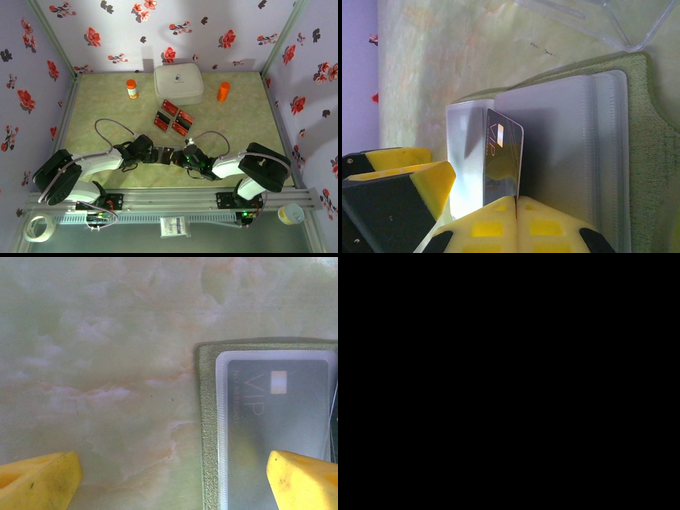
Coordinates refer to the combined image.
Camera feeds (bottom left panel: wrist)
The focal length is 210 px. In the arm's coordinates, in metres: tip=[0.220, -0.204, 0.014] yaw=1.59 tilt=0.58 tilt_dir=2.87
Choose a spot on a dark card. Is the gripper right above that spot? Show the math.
Dark card: pixel (275, 410)
Spot straight below the gripper: (169, 445)
Error right in the image ~ 0.055 m
Error up in the image ~ 0.016 m
Image right, in the arm's axes = (cos(yaw), sin(yaw)) = (cos(1.59), sin(1.59)) = (-0.019, 1.000)
Image up, in the arm's axes = (-sin(yaw), cos(yaw)) = (-1.000, -0.019)
Move = error right * image right + error up * image up = 0.055 * (-0.019, 1.000) + 0.016 * (-1.000, -0.019) = (-0.017, 0.055) m
Target = tip + move = (0.220, -0.204) + (-0.017, 0.055) = (0.203, -0.149) m
Length of the move = sqrt((-0.017)**2 + 0.055**2) = 0.058 m
Lined up (within 0.02 m)? 0.058 >= 0.02, so no
